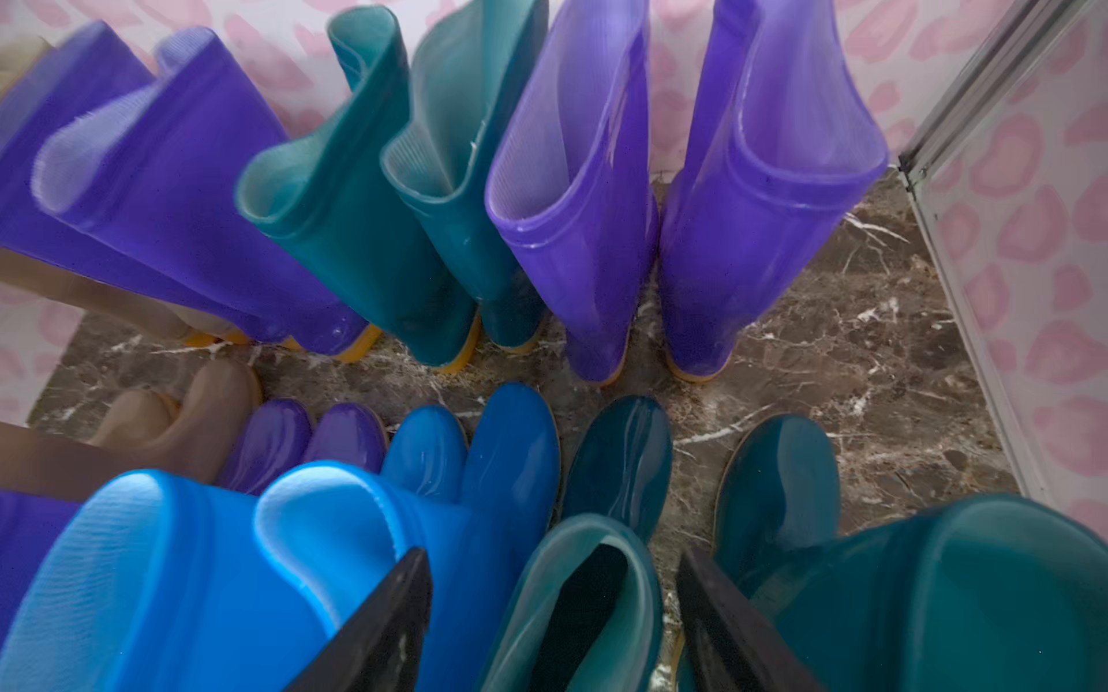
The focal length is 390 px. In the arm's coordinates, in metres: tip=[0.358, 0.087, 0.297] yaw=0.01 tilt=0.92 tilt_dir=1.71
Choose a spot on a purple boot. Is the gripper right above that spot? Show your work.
Purple boot: pixel (786, 157)
Spot straight below the gripper: (605, 552)
Error right in the picture ≈ 0.093 m
Error up in the picture ≈ 0.140 m
Picture right, in the arm's axes = (cos(yaw), sin(yaw)) = (cos(0.01), sin(0.01)) = (1.000, 0.010)
Picture up, in the arm's axes = (-sin(yaw), cos(yaw)) = (-0.010, 1.000)
Move = error right × picture right + error up × picture up = 0.093 × (1.000, 0.010) + 0.140 × (-0.010, 1.000) = (0.092, 0.141) m
Target = tip + move = (0.358, 0.087) + (0.092, 0.141) = (0.450, 0.228) m
Length of the move = √(0.092² + 0.141²) = 0.168 m
Lined up (within 0.02 m)? 0.168 ≥ 0.02, so no
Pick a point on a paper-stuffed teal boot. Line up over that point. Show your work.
Paper-stuffed teal boot: pixel (475, 59)
Spot straight below the gripper: (605, 552)
Error right in the picture ≈ -0.049 m
Error up in the picture ≈ 0.236 m
Picture right, in the arm's axes = (cos(yaw), sin(yaw)) = (cos(0.01), sin(0.01)) = (1.000, 0.010)
Picture up, in the arm's axes = (-sin(yaw), cos(yaw)) = (-0.010, 1.000)
Move = error right × picture right + error up × picture up = -0.049 × (1.000, 0.010) + 0.236 × (-0.010, 1.000) = (-0.051, 0.236) m
Target = tip + move = (0.358, 0.087) + (-0.051, 0.236) = (0.307, 0.323) m
Length of the move = √((-0.051)² + 0.236²) = 0.241 m
Lined up already (within 0.02 m)? 0.241 ≥ 0.02, so no
